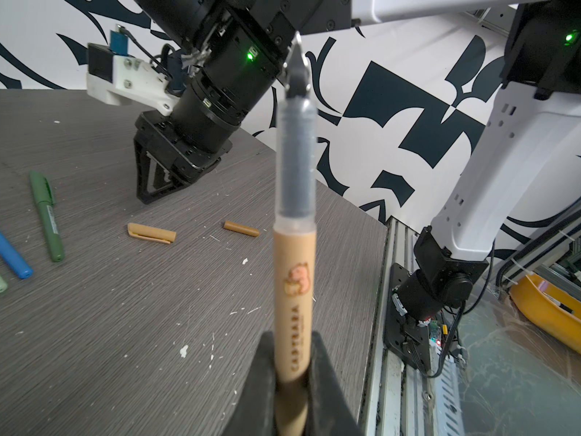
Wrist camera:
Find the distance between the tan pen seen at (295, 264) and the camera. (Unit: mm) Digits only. 63
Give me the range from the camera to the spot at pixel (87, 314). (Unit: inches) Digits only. 9.2
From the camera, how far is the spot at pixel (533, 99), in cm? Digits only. 23.1
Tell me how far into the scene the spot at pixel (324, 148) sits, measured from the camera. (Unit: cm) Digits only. 70.0
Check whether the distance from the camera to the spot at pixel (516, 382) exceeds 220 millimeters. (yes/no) Yes.
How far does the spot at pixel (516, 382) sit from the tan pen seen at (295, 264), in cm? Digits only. 57.4
